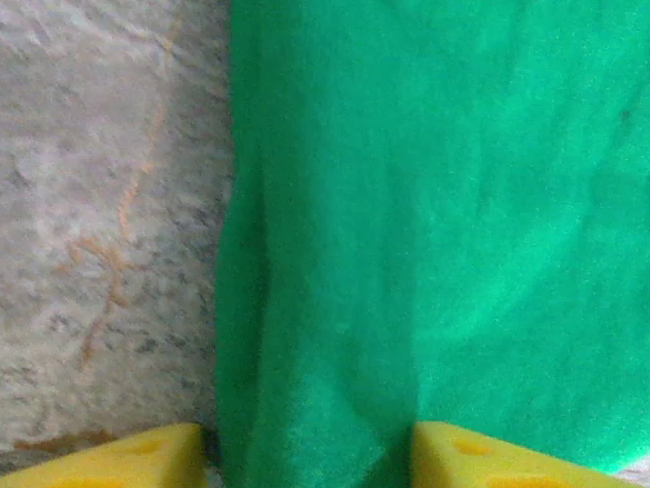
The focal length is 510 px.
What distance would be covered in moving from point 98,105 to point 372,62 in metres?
0.04

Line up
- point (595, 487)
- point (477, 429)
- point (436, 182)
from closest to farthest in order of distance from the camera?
1. point (595, 487)
2. point (436, 182)
3. point (477, 429)

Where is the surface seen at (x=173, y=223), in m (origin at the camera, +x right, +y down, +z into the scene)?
(-0.024, -0.003, 0.080)

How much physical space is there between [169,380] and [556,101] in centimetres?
9.3

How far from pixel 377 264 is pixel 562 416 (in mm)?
74

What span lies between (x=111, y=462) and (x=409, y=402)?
0.05m

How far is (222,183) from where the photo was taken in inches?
3.29

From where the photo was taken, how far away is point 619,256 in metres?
0.13

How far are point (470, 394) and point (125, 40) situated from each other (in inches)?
3.56

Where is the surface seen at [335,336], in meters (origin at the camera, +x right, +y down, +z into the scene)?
(0.002, 0.014, 0.075)

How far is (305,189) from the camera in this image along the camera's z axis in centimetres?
7.0

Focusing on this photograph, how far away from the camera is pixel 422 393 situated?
9.6 cm

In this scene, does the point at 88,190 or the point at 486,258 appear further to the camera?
the point at 486,258

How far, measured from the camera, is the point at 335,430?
7.9 cm

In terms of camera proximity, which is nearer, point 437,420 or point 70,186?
point 70,186

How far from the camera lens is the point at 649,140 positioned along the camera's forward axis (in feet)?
0.42

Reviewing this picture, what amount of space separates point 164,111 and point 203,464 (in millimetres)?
62

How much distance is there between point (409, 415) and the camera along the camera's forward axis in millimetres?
91

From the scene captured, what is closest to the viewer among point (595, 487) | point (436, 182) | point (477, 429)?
point (595, 487)

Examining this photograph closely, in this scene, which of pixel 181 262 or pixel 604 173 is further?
pixel 604 173

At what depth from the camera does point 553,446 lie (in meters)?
0.12

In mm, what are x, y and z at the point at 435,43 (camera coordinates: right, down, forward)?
(18, -33, 85)

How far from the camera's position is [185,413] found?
0.09 metres
